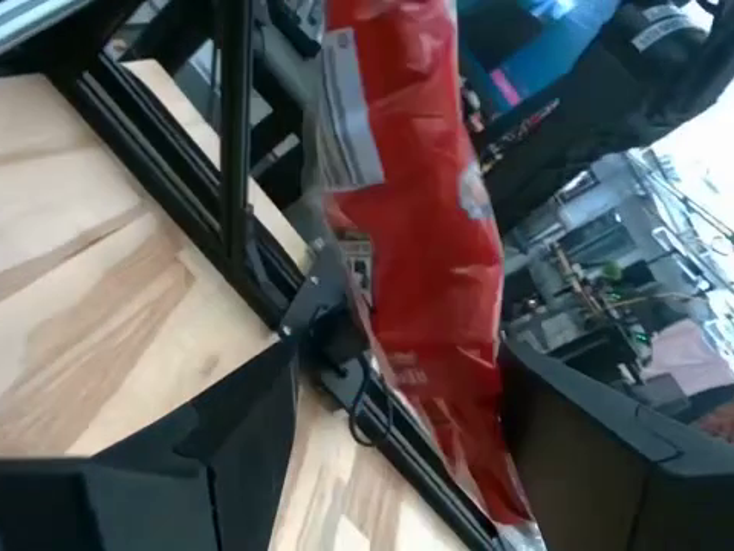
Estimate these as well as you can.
distance camera pixel (407, 453)
0.559 m
Please determine how far apart pixel (410, 371) and pixel (405, 244) are.
0.025 m
How much more distant than pixel (438, 386) is pixel (35, 352)?
0.192 m
Using depth, how far is pixel (407, 453) from pixel (35, 352)?
0.394 m
